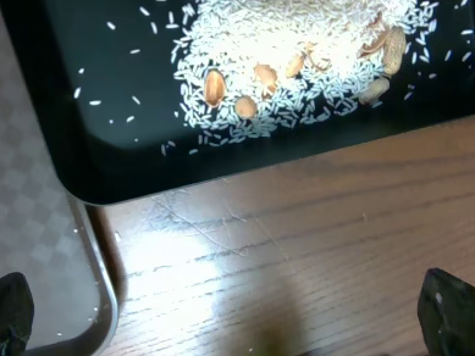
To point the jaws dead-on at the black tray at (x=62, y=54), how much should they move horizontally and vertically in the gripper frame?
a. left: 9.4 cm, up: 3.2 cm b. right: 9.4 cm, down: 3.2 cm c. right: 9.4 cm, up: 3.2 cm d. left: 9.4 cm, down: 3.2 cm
a.
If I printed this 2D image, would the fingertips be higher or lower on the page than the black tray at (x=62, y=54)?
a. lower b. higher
a.
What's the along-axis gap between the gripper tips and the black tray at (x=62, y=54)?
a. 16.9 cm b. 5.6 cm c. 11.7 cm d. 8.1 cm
a.
